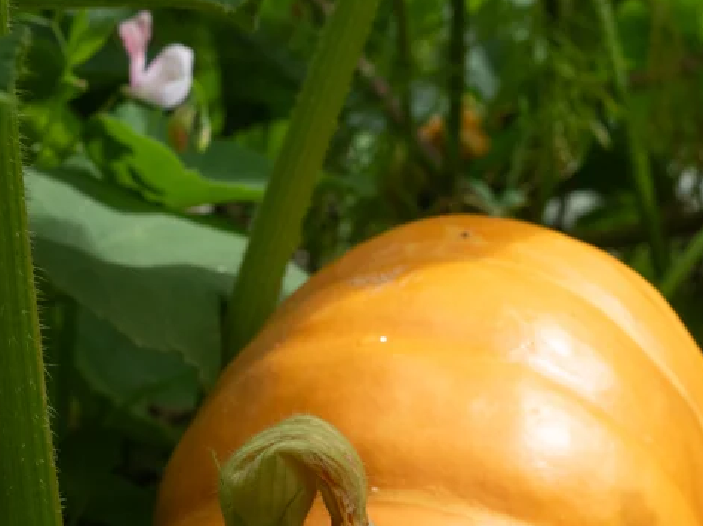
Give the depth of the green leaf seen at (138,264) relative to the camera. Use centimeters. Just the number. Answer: 85.3
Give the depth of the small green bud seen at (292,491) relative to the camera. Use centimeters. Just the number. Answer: 62.6
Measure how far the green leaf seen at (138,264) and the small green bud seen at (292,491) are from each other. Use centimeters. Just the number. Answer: 25.6
